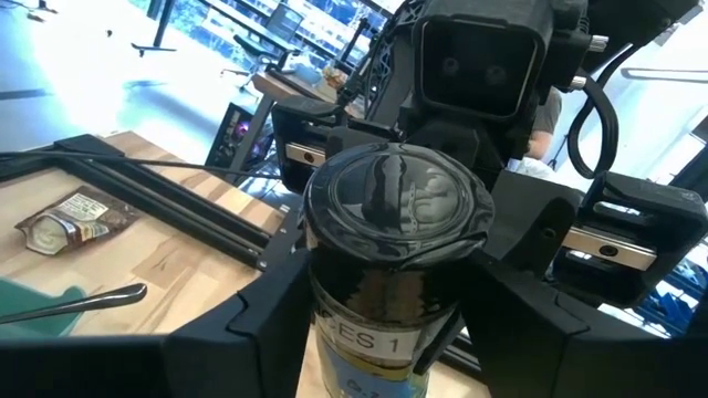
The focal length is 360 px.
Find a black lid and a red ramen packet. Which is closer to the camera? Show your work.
Black lid: pixel (396, 200), depth ≈ 8.4 cm
Red ramen packet: pixel (84, 221), depth ≈ 40.4 cm
Comparison: 8.4 < 40.4
Closer: black lid
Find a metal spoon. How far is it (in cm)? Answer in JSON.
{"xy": [128, 294], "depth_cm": 28.3}
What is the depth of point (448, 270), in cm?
7.5
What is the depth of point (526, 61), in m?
0.130
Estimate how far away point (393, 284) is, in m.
0.074
